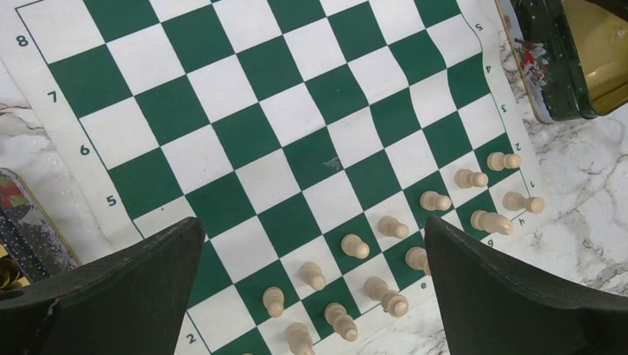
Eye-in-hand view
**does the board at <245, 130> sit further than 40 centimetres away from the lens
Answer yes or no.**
No

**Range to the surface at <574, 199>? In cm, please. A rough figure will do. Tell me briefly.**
Maybe 34 centimetres.

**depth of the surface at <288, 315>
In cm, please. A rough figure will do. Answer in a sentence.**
Its depth is about 28 centimetres.

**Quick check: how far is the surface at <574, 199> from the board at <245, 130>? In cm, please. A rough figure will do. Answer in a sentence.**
My estimate is 31 centimetres.

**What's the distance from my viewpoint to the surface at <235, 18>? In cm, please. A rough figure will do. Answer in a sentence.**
It's about 27 centimetres away.

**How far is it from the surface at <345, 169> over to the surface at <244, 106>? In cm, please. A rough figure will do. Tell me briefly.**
Close to 9 centimetres.

